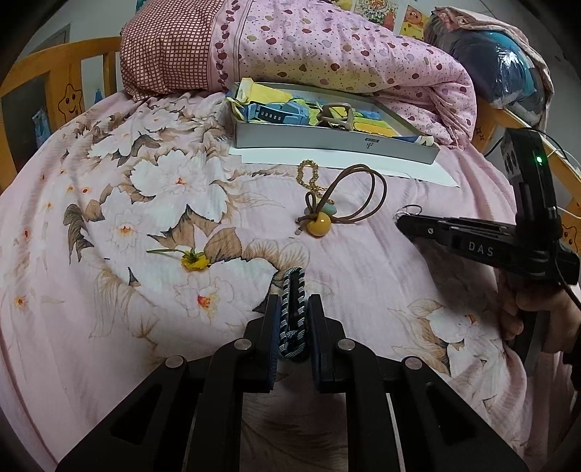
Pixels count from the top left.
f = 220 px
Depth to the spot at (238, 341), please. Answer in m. ~0.079 m.
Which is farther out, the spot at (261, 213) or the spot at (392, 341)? The spot at (261, 213).
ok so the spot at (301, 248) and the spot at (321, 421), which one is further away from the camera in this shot The spot at (301, 248).
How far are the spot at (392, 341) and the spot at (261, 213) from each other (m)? ~0.133 m.
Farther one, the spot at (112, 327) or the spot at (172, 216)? The spot at (172, 216).
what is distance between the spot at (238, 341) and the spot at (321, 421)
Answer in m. ~0.061 m.
